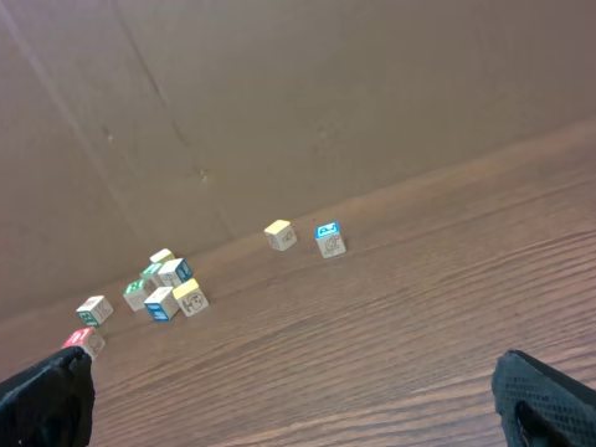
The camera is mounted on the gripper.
1. Compute the depth of point (x=509, y=186) in camera coordinates. Use cm. Reply in plain English.
48.5 centimeters or so.
2. Distance, point (x=193, y=30) to point (x=353, y=420) in cm? Reply in plain English.
Roughly 49.5 centimeters in a straight line.
3. I need to know which is nearer the camera, point (x=571, y=168) or point (x=353, y=420). Reply in plain English.
Point (x=353, y=420).
4. Estimate how far from the lens point (x=193, y=30) is. Use cm. Reply in plain English.
Its depth is about 52.8 centimeters.
